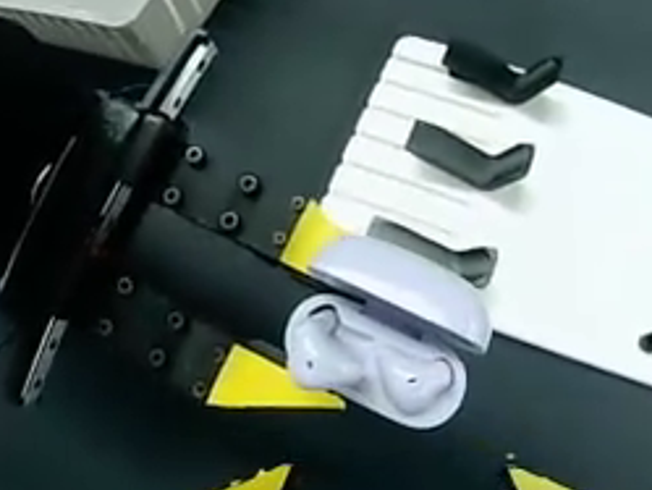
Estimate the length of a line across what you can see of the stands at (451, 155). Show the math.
Real size ≈ 6.7 cm
Opposite edges: (404, 145), (527, 172)
Size in pixels = √((527 - 404)² + (172 - 145)²) = 126 px
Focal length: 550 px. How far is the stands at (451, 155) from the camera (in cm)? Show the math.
Distance from the camera = focal length × real size / size in pixels = 550 × 6.7 / 126 = 29.2 cm
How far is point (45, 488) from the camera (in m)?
0.287
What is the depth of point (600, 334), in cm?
28.9
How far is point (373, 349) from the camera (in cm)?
13.8
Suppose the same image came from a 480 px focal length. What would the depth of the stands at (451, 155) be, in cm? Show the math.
Distance from the camera = focal length × real size / size in pixels = 480 × 6.7 / 126 = 25.5 cm
